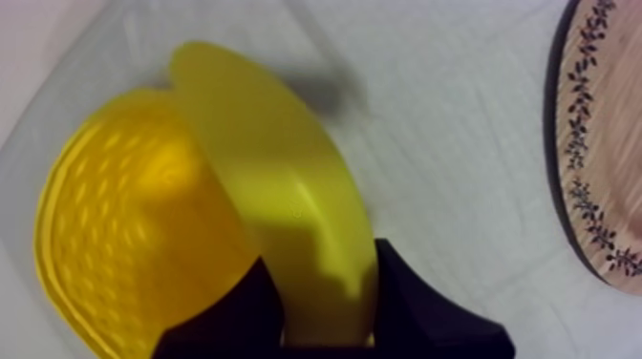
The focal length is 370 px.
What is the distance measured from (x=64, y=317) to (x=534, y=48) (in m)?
0.402

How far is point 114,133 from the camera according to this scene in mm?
208

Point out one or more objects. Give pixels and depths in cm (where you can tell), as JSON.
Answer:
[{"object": "yellow banana", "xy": [276, 210]}, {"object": "yellow basket", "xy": [115, 239], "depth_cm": 27.9}]

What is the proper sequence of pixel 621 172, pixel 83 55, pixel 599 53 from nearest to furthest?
pixel 599 53 < pixel 621 172 < pixel 83 55

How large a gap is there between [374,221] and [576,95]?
7.38 inches

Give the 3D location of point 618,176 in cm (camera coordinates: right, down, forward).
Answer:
(25.0, -0.5, 23.5)

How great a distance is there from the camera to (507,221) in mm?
265

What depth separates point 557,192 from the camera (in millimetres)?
253

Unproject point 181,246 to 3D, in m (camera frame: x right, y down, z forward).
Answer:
(-0.120, 0.057, 0.302)

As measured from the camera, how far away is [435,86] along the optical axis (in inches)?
9.96

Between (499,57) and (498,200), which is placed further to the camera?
(498,200)

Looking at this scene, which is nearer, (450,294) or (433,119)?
(433,119)

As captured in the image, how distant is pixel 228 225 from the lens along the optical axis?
292mm

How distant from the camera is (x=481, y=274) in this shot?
277 millimetres

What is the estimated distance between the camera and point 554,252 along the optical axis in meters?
0.263

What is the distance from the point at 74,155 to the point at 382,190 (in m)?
0.217

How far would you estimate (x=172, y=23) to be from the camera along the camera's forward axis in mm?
273

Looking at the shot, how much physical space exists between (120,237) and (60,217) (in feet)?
0.243
